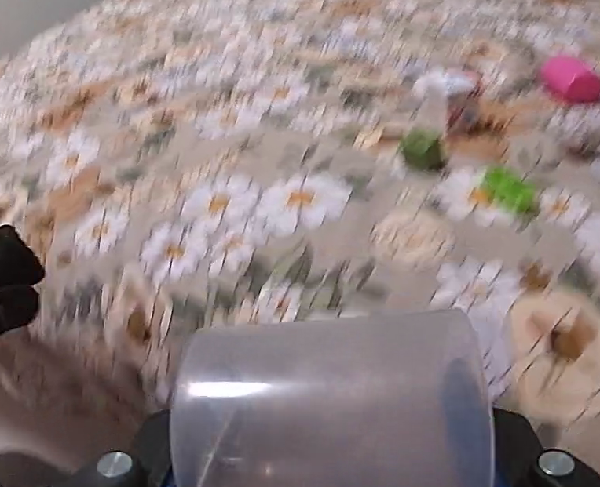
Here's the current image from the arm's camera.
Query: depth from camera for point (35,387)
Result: Around 53.1 cm.
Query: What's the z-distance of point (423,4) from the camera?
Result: Around 81.7 cm.
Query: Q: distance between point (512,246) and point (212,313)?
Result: Around 22.7 cm.
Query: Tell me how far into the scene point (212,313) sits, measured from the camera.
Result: Around 34.8 cm.
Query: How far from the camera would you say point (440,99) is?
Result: Around 44.5 cm.
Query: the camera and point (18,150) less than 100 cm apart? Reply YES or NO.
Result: YES.
